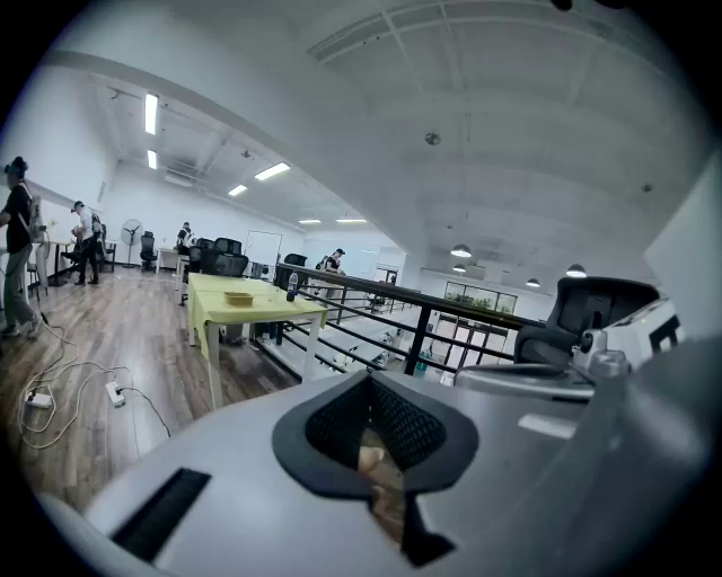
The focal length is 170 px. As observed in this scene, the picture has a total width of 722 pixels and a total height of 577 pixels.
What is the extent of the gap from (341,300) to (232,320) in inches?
85.13

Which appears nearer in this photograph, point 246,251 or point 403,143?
point 403,143

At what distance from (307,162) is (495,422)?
219.8 centimetres

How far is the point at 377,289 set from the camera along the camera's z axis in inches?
45.62

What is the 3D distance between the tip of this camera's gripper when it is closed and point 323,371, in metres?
1.643

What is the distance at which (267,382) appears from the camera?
1.236 metres

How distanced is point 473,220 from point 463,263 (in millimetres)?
2616

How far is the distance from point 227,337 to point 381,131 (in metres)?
3.063

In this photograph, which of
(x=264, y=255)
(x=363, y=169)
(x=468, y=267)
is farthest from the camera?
(x=468, y=267)

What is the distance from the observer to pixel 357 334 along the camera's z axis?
49.89 inches

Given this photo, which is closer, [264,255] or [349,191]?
[349,191]

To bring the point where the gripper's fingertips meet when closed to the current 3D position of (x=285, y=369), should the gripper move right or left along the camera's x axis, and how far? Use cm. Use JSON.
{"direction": "left", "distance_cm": 75.8}

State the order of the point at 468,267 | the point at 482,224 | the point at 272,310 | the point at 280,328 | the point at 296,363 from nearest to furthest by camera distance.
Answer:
the point at 272,310, the point at 296,363, the point at 280,328, the point at 482,224, the point at 468,267

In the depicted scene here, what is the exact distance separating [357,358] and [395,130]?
98.94 inches

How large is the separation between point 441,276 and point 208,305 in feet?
23.602

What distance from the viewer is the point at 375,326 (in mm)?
3633

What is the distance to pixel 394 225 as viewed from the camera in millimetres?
3646

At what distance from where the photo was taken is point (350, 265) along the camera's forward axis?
5779mm

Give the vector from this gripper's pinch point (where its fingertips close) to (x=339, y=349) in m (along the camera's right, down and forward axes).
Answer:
(-0.209, 0.462, 1.223)

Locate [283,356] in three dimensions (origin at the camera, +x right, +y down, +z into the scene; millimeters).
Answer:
(-809, 708, 1561)

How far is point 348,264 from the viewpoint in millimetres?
5799

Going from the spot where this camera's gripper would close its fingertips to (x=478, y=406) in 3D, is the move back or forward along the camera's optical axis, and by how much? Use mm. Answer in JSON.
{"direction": "back", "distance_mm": 54}

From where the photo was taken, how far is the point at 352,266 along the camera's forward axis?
5.765 m

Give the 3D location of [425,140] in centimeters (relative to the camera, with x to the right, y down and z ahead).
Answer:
(78.0, -184.9, 167.1)

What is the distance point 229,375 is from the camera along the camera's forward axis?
1138mm

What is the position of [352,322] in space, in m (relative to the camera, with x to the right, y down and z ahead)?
(-0.218, 0.705, 3.286)

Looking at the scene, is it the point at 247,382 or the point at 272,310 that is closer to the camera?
the point at 272,310
